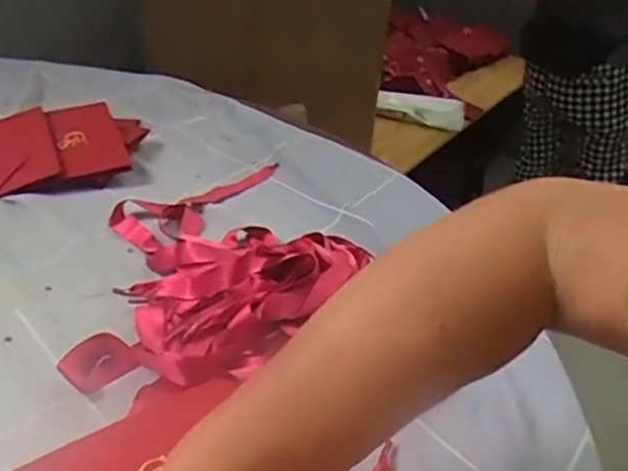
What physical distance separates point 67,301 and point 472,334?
0.355m

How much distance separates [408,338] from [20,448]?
25.5 centimetres

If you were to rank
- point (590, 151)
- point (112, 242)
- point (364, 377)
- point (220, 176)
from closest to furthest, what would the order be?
point (364, 377) → point (112, 242) → point (220, 176) → point (590, 151)

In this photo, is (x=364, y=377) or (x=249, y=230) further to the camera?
(x=249, y=230)

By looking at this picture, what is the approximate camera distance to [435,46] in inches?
108.43

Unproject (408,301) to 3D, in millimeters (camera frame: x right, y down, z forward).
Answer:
(42, 30, 271)

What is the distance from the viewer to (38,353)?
1.470ft

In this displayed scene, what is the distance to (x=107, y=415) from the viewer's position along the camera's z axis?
0.402m

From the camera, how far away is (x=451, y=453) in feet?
1.292

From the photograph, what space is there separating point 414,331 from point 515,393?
0.704 feet

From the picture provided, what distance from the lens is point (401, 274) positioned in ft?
0.902

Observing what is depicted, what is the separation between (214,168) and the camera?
2.475 ft

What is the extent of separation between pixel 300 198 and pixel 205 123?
0.241 metres

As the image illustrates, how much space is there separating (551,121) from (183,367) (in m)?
1.994

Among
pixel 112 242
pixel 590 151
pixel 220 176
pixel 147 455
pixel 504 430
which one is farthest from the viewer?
pixel 590 151

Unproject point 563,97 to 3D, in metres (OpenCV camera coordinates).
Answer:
(0.845, -0.467, 2.007)

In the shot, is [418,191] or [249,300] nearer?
[249,300]

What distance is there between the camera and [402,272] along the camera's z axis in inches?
10.83

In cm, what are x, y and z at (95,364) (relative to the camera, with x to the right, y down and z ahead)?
(-15.0, 8.9, 42.8)

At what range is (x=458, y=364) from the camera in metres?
0.277

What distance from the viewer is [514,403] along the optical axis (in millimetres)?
436

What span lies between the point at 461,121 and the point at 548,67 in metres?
0.342
